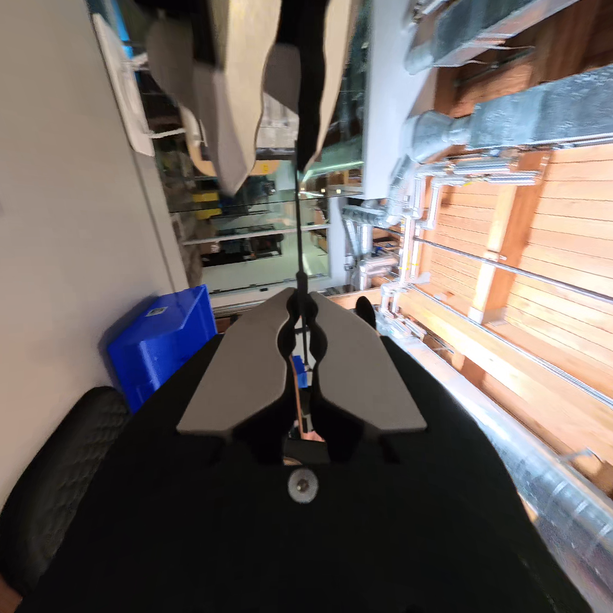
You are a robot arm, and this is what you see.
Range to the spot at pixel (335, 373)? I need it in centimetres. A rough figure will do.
Somewhere near 8 cm.
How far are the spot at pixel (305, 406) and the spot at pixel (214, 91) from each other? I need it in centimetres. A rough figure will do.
Roughly 300 cm in a straight line.
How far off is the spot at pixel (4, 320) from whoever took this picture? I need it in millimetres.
The camera is 220 mm from the spot at pixel (4, 320).
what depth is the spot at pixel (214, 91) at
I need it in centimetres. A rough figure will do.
Somewhere near 10 cm.
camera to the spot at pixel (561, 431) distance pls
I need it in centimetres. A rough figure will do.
That's 231 cm.
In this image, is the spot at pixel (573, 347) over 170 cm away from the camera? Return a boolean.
True
